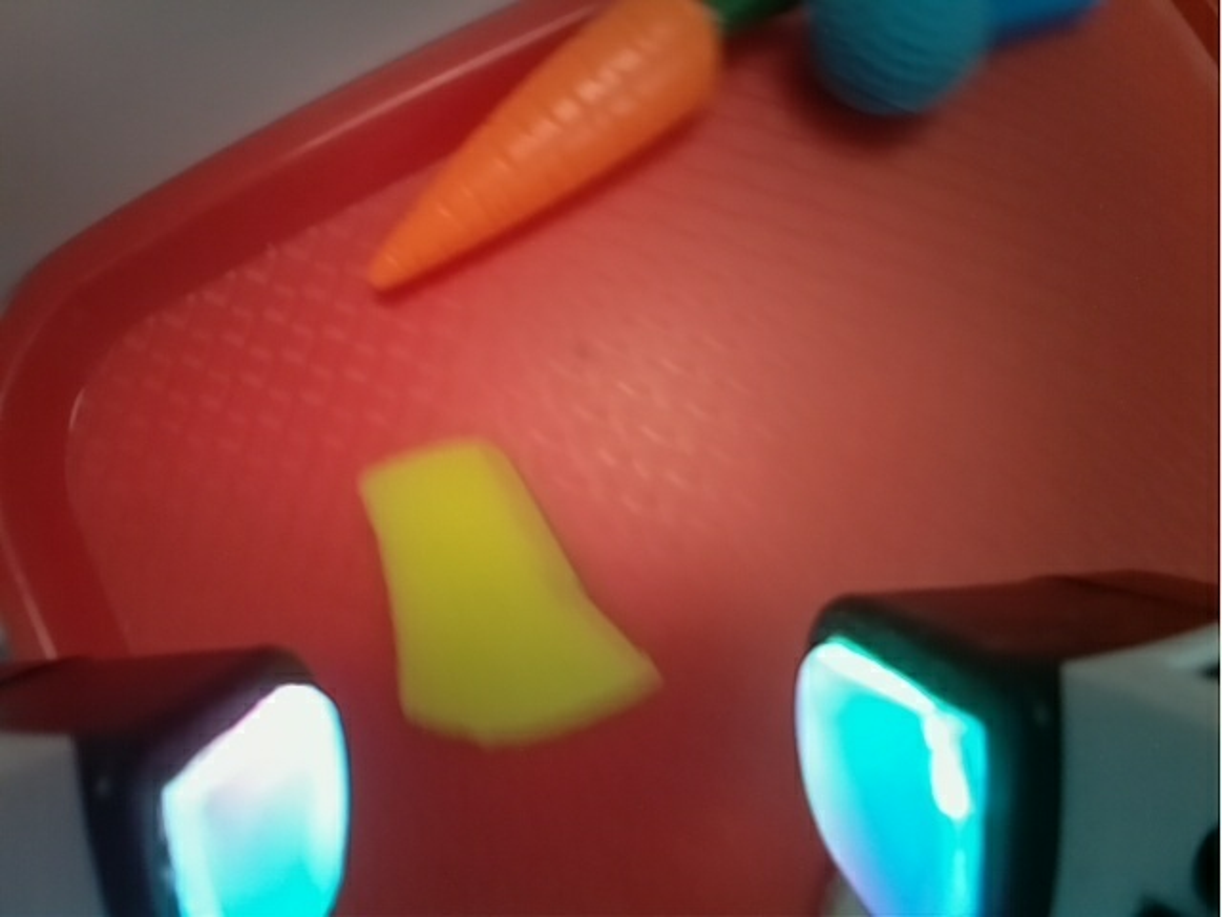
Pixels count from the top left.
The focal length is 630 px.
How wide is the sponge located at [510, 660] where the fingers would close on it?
Roughly 36 mm.
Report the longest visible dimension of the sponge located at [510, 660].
Roughly 58 mm.
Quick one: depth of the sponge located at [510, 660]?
Roughly 111 mm.
